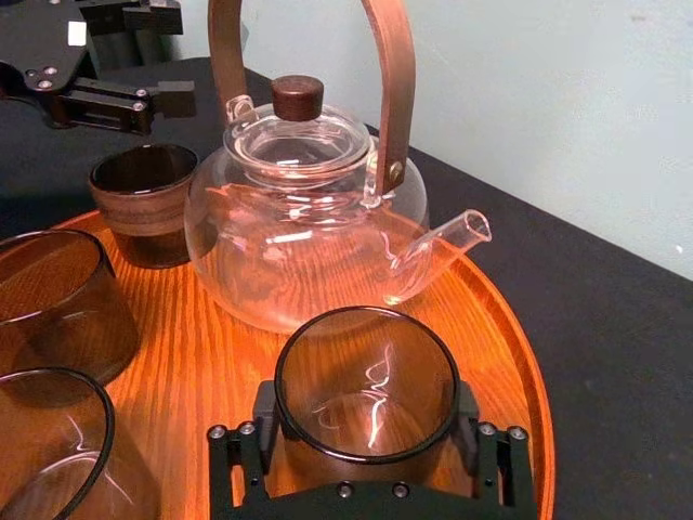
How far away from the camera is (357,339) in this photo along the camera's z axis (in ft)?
0.619

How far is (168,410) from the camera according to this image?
0.209m

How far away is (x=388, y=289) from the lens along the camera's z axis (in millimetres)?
227

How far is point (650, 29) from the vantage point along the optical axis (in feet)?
0.876

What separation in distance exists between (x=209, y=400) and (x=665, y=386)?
24.4cm

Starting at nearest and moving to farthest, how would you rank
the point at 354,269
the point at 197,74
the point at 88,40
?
the point at 354,269 → the point at 88,40 → the point at 197,74

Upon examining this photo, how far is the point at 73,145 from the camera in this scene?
0.440 metres

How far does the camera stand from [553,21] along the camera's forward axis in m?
0.306

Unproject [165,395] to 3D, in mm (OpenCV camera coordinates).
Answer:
(-93, 65, 215)

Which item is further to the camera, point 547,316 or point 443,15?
point 443,15

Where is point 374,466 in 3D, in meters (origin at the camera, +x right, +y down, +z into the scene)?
(0.009, 0.069, 0.146)

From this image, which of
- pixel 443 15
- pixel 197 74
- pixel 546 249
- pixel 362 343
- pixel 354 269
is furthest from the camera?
pixel 197 74

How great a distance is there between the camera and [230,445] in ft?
0.489

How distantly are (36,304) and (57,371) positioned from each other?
0.108 m

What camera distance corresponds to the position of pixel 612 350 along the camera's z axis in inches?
9.78

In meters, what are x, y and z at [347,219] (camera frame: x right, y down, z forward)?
(-0.001, -0.023, 0.212)

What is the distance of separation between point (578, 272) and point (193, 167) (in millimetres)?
279

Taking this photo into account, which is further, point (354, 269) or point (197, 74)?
point (197, 74)

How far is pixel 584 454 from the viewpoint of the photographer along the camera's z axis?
7.87 inches

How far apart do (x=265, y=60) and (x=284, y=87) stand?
47.8 centimetres

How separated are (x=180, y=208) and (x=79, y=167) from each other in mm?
215

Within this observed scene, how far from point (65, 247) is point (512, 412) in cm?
25.0

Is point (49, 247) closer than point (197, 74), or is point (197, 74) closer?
point (49, 247)
